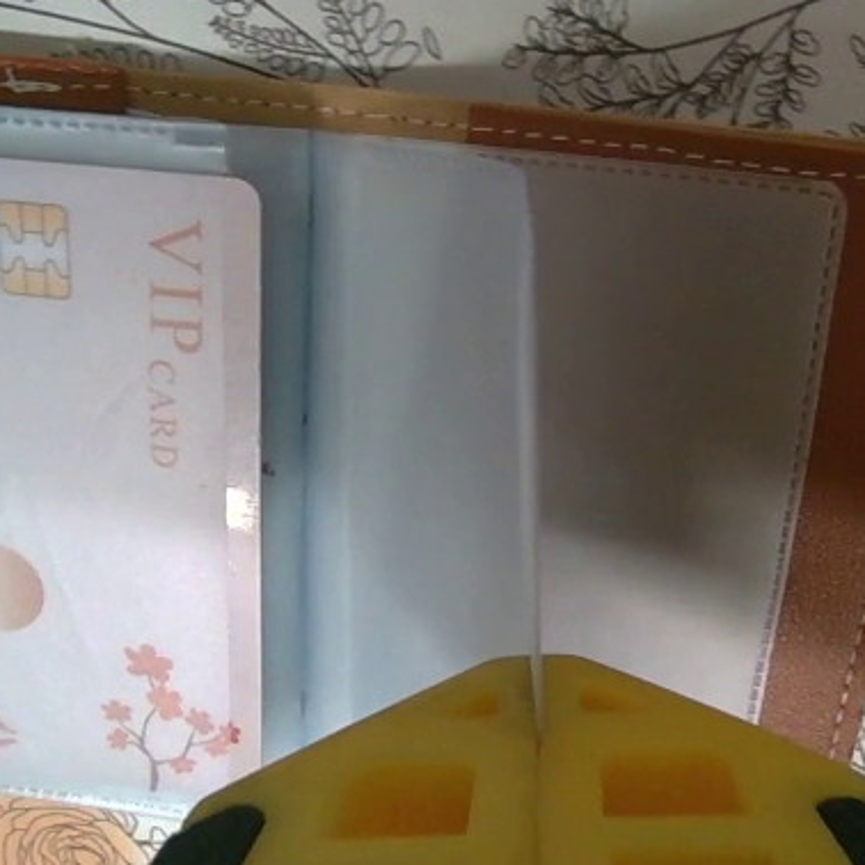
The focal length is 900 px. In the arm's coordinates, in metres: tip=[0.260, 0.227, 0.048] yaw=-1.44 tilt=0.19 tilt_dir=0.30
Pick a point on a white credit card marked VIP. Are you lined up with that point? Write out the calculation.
White credit card marked VIP: pixel (40, 474)
Where the gripper would land: (540, 586)
Gap right in the image ≈ -0.063 m
Gap up in the image ≈ 0.016 m
Image right, in the arm's axes = (cos(yaw), sin(yaw)) = (cos(-1.44), sin(-1.44)) = (0.130, -0.991)
Image up, in the arm's axes = (-sin(yaw), cos(yaw)) = (0.991, 0.130)
Move = gap right · image right + gap up · image up = -0.063 · (0.130, -0.991) + 0.016 · (0.991, 0.130) = (0.008, 0.065) m
New position = tip + move = (0.260, 0.227) + (0.008, 0.065) = (0.268, 0.292) m
Distance to move = √(0.008² + 0.065²) = 0.065 m
Lined up (within 0.02 m)? 0.065 ≥ 0.02, so no
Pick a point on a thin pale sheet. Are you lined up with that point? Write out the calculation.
Thin pale sheet: pixel (532, 429)
Where the gripper would land: (540, 586)
Gap right in the image ≈ -0.001 m
Gap up in the image ≈ 0.020 m
Image right, in the arm's axes = (cos(yaw), sin(yaw)) = (cos(-1.44), sin(-1.44)) = (0.130, -0.991)
Image up, in the arm's axes = (-sin(yaw), cos(yaw)) = (0.991, 0.130)
Move = gap right · image right + gap up · image up = -0.001 · (0.130, -0.991) + 0.020 · (0.991, 0.130) = (0.020, 0.004) m
New position = tip + move = (0.260, 0.227) + (0.020, 0.004) = (0.280, 0.231) m
Distance to move = √(0.020² + 0.004²) = 0.02040 m
Lined up (within 0.02 m)? 0.02040 ≥ 0.02, so no
